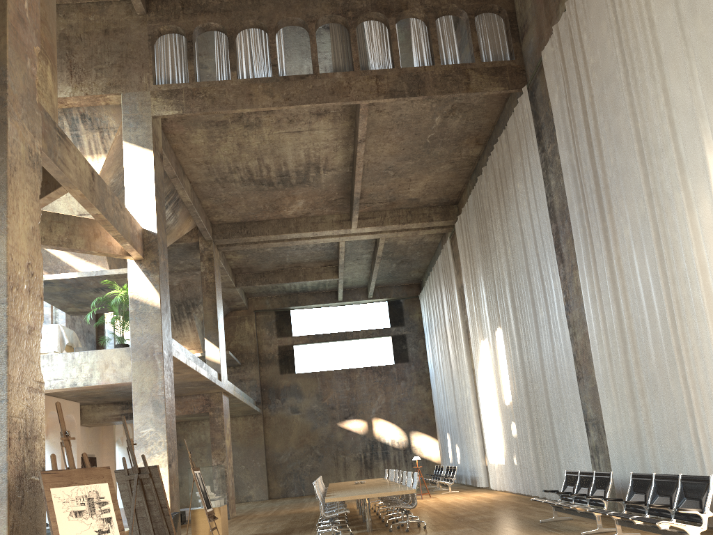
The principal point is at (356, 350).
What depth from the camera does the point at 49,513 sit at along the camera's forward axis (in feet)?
15.2

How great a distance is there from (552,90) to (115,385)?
33.5 feet

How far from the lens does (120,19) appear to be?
13075 mm

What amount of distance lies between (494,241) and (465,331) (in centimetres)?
519

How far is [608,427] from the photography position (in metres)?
10.5

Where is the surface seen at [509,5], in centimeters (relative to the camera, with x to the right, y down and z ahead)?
(336, -759, 1346)

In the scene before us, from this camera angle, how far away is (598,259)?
1021cm

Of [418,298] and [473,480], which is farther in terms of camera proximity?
[418,298]

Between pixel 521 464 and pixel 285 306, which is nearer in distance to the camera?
pixel 521 464

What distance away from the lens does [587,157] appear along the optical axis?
10.2 metres

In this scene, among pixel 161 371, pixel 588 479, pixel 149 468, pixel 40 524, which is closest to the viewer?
pixel 40 524

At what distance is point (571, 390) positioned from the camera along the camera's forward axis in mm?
11860

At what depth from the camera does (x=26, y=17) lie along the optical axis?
5.80 metres

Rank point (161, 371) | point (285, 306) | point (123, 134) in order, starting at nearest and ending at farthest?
point (161, 371), point (123, 134), point (285, 306)

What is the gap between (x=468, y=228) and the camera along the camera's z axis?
18.5 metres

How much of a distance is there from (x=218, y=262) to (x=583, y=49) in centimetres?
1358

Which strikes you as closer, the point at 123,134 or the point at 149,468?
the point at 149,468

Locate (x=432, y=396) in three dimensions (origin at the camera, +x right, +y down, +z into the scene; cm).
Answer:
(346, 207, 2776)

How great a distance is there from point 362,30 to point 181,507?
21080 mm

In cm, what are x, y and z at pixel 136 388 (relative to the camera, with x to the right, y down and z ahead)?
(-420, 73, 1169)

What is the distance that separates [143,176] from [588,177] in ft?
28.1

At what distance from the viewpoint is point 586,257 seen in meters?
10.7

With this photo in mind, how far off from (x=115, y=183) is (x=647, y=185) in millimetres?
11530
